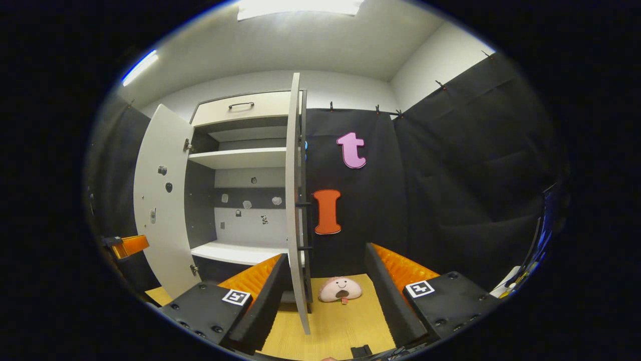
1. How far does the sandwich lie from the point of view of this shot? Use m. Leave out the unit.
not in frame
2. Find a pink plush toy. Give the pixel, then the depth in m.
(340, 289), 0.579 m
3. More than 1 m between the camera and the spot at pixel (438, 168)?
no
